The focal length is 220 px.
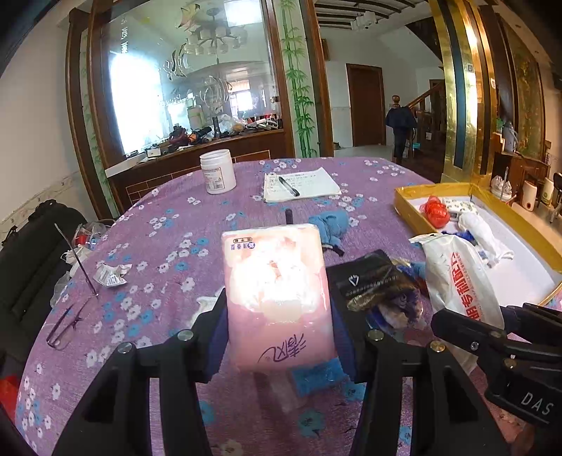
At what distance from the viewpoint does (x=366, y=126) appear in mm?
4310

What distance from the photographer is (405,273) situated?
0.591 ft

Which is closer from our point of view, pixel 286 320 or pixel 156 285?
pixel 286 320

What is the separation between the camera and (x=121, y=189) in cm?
115.3

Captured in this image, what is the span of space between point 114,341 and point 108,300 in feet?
0.30

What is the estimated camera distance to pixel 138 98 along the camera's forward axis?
3.422 feet

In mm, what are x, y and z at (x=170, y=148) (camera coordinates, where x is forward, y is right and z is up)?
(1117, -671, 537)

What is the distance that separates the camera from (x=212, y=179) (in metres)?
0.54

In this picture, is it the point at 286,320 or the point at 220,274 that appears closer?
the point at 286,320

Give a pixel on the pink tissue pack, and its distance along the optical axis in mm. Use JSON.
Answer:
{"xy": [278, 295], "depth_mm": 103}

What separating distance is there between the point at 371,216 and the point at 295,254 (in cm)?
30.3

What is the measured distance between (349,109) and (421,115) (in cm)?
201.2

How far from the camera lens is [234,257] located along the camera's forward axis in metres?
0.11

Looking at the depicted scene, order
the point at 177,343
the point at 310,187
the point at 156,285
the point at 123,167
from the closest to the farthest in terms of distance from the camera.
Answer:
1. the point at 177,343
2. the point at 156,285
3. the point at 310,187
4. the point at 123,167

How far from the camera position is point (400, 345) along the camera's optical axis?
70 millimetres

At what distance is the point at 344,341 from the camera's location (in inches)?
3.27

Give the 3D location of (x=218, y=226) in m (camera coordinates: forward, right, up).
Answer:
(0.402, -0.119, 0.021)

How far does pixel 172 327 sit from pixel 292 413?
0.16 metres
